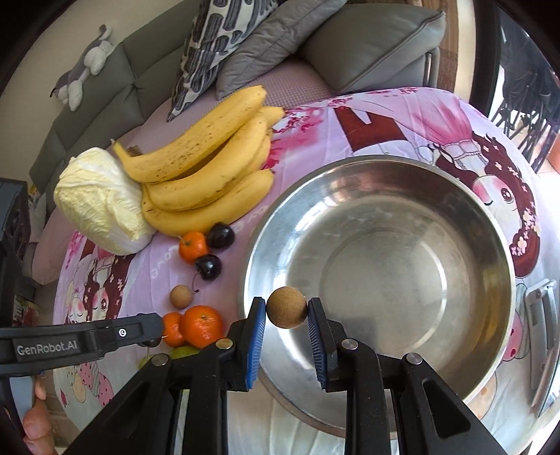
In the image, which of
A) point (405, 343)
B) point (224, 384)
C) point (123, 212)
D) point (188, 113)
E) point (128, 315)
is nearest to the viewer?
point (224, 384)

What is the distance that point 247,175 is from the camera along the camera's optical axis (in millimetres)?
233

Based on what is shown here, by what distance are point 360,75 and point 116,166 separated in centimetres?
39.4

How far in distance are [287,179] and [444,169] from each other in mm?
188

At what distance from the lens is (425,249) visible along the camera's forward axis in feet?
0.533

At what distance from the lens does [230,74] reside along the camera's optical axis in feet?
1.155

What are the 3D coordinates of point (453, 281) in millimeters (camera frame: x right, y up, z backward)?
(147, -30, -142)

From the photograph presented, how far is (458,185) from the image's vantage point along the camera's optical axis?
0.456 ft

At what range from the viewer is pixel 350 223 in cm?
19.4

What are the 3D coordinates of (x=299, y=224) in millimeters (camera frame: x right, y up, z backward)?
(14, 20, -197)

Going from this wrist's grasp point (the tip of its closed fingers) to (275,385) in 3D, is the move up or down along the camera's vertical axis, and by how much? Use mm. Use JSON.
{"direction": "down", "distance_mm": 61}

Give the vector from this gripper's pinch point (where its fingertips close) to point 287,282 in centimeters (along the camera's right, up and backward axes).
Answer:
(0.2, 0.5, -5.7)

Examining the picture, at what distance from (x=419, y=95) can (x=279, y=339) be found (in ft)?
1.369

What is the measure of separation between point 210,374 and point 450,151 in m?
0.310

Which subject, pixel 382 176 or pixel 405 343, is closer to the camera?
pixel 405 343

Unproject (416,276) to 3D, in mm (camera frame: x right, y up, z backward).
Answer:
(113, -25, -157)

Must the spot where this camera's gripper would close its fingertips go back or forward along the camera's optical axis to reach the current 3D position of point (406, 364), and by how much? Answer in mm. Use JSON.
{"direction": "back", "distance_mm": 67}

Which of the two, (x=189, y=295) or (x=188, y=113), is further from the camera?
(x=188, y=113)

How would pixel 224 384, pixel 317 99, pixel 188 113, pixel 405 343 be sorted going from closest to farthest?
pixel 224 384
pixel 405 343
pixel 317 99
pixel 188 113

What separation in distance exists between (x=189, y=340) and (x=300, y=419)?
11.6 cm

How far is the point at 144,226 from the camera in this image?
0.793 ft

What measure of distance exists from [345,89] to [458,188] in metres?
0.277

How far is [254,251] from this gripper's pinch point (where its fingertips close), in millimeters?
61

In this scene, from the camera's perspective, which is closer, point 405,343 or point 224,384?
point 224,384

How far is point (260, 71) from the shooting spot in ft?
1.198

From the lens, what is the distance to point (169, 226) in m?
0.228

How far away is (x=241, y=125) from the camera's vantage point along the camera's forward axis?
202 mm
